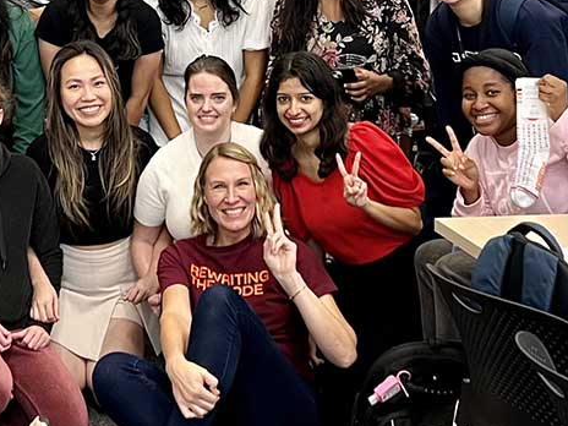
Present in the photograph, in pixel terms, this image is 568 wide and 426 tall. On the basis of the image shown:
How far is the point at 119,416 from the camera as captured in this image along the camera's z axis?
3.30m

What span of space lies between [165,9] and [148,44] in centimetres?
16

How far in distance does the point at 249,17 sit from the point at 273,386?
4.94 ft

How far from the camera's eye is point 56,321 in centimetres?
395

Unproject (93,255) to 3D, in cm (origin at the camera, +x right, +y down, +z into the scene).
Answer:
(-54, 12, 401)

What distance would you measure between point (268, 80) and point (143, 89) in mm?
642

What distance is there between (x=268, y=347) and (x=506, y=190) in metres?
0.72

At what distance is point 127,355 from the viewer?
3.34 meters

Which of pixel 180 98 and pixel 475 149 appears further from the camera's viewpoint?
pixel 180 98

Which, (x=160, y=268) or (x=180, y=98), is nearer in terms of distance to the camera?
(x=160, y=268)

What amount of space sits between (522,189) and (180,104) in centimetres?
150

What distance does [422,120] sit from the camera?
4.32 metres

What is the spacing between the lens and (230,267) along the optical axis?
3.61m

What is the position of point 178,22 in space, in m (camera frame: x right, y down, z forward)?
(-0.34, -0.61, 4.45)

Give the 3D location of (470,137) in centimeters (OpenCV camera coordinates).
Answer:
(57, -23, 432)

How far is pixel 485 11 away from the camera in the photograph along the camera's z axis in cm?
389

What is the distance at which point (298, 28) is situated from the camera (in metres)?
4.30

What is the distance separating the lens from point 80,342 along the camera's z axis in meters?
3.97

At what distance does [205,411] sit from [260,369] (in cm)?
22

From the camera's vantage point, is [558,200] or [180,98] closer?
[558,200]

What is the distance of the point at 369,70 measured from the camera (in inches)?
167
